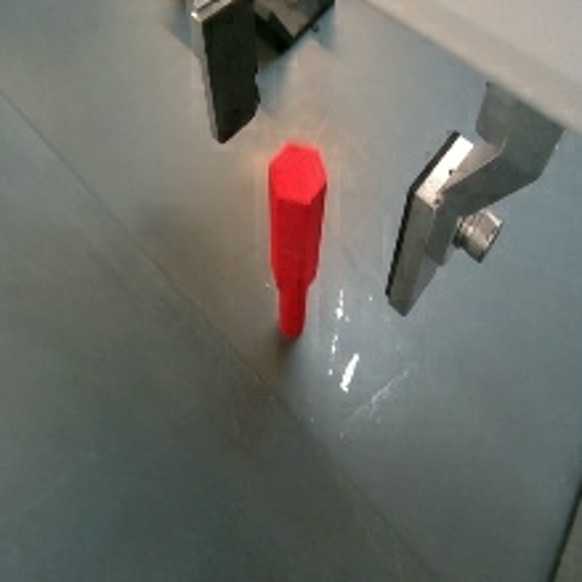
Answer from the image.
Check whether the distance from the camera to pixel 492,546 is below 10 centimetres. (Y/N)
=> N
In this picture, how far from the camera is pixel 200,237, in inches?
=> 10.3 inches
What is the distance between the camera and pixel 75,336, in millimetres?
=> 172 millimetres
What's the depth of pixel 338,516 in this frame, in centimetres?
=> 18.4 centimetres
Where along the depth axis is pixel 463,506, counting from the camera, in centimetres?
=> 20.8 centimetres
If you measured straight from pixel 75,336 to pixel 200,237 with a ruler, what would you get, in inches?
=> 4.1 inches
